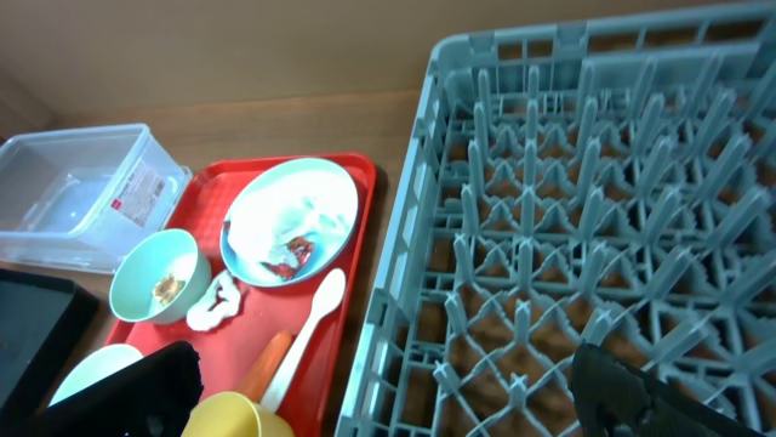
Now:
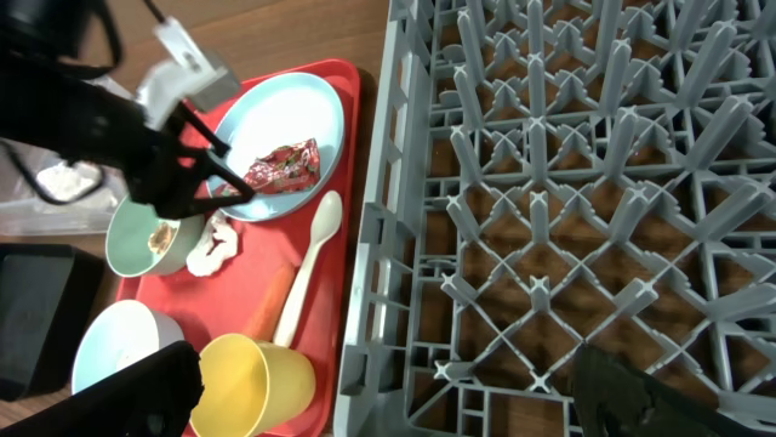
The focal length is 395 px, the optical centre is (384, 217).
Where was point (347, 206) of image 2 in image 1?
[350, 286]
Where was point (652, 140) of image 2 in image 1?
[619, 268]
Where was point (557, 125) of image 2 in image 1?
[542, 242]
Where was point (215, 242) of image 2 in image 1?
[218, 299]
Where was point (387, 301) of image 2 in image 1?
[380, 380]
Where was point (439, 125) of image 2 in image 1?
[441, 226]
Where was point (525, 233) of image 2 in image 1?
[507, 334]
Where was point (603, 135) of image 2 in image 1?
[579, 256]
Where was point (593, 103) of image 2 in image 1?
[572, 229]
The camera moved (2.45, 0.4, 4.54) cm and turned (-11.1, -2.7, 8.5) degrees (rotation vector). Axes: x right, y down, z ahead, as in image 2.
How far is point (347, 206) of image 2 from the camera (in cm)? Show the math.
In image 1: (350, 286)
Lens distortion: small
Without the rotation = (350, 286) rotated by (11.1, 2.7, -8.5) degrees = (374, 212)
Disparity in x = 374 − 347 = 27 px
Pixels from centre = 374 − 384 = -10 px
Depth = (focal length × move right − pixels from centre × move ahead) ÷ disparity = (395 × 2.45 − (-10) × 4.54) ÷ 27 = (967.75 − (-45.4)) ÷ 27 = 1013.15 ÷ 27 = 37.5 cm
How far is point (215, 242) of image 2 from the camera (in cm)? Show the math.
In image 1: (218, 299)
Lens distortion: small
Without the rotation = (218, 299) rotated by (11.1, 2.7, -8.5) degrees = (251, 242)
Disparity in x = 251 − 215 = 36 px
Pixels from centre = 251 − 384 = -133 px
Depth = (focal length × move right − pixels from centre × move ahead) ÷ disparity = (395 × 2.45 − (-133) × 4.54) ÷ 36 = (967.75 − (-603.82)) ÷ 36 = 1571.57 ÷ 36 = 43.7 cm
